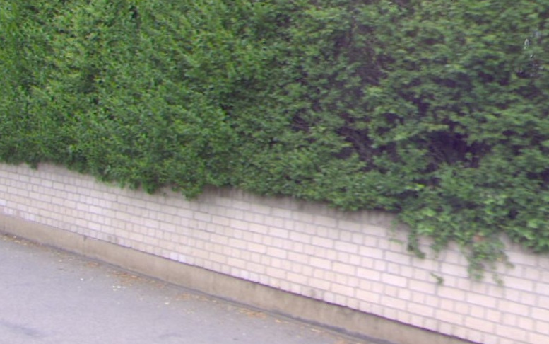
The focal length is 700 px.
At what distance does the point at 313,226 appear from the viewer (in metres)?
5.84

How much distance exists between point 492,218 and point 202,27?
119 inches

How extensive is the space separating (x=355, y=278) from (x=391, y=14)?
1981 millimetres

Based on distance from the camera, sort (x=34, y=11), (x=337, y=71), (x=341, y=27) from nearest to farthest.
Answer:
(x=341, y=27)
(x=337, y=71)
(x=34, y=11)

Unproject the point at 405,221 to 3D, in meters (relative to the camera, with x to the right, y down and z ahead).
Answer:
(0.98, 0.36, 5.20)

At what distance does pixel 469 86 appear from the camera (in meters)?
4.73

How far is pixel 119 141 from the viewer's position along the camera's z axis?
23.8 ft

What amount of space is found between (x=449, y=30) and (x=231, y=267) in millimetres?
3003

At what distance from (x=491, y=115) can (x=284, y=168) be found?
6.46 ft

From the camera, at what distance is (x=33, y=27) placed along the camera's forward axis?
805 cm

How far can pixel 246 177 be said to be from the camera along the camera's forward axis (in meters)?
6.23

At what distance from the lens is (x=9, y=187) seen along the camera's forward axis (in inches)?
372

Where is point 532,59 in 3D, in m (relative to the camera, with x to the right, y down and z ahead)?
(1.64, -0.71, 4.28)

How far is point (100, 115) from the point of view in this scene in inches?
300

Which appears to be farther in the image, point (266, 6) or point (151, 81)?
point (151, 81)

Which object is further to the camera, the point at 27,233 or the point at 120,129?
the point at 27,233

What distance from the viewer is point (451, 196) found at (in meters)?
4.95

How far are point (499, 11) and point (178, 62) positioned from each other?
311 centimetres

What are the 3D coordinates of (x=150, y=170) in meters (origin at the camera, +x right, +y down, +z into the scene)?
(-1.13, -0.01, 7.13)

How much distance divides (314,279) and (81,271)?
2696mm

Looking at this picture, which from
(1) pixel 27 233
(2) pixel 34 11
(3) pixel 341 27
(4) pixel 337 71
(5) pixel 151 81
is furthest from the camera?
(1) pixel 27 233

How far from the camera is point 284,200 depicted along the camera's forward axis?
609cm
